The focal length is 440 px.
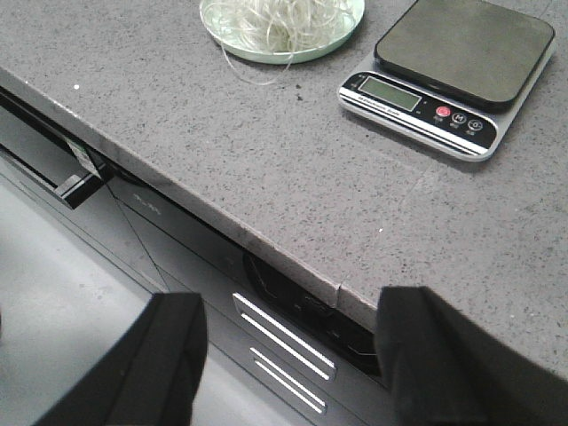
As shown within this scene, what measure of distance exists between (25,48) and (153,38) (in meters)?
0.143

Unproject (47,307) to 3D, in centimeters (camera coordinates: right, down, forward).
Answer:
(-65.8, 29.5, 124.1)

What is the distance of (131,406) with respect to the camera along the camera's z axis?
0.236ft

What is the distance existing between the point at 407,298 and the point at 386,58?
34.9cm

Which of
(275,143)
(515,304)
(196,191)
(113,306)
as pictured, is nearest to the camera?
(515,304)

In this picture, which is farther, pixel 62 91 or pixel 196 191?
pixel 62 91

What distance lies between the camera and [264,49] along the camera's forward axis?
0.445 metres

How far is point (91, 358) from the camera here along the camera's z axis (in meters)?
1.158

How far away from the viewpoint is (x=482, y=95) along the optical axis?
377mm

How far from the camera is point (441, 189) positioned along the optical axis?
36.5cm

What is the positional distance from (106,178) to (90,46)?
19.3 centimetres

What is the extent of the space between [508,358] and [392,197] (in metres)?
0.290

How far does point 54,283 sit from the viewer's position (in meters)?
1.283

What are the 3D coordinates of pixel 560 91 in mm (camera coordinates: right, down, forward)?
(271, -107, 427)

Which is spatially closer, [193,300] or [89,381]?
[89,381]

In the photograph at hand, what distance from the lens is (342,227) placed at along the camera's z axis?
346 millimetres

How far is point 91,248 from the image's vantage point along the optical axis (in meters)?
1.347

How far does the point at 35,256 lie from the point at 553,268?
54.76 inches

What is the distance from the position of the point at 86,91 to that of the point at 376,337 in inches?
16.94

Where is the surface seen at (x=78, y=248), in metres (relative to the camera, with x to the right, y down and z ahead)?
(-0.621, 0.142, 1.348)

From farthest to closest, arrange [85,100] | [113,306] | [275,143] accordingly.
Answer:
[113,306], [85,100], [275,143]

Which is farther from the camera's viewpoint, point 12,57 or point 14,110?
point 14,110

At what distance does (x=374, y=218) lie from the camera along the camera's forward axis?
0.350 meters
